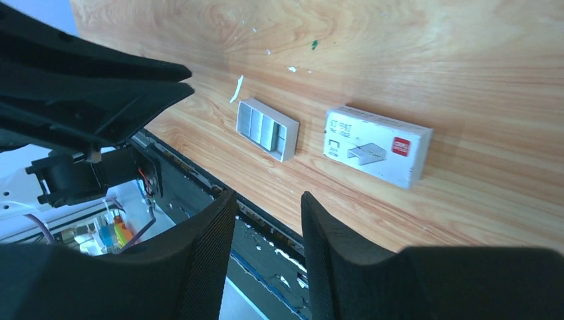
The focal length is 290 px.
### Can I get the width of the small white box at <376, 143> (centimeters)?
3.2

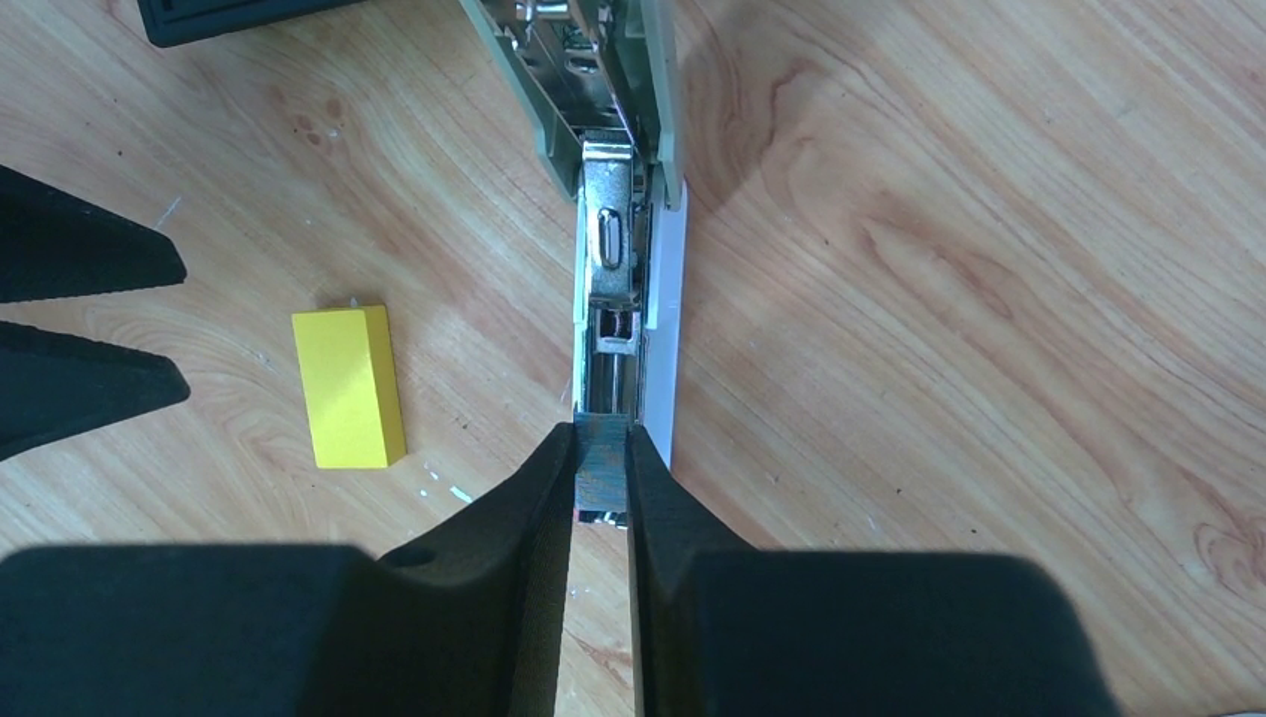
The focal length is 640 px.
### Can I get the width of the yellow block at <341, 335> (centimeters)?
2.7

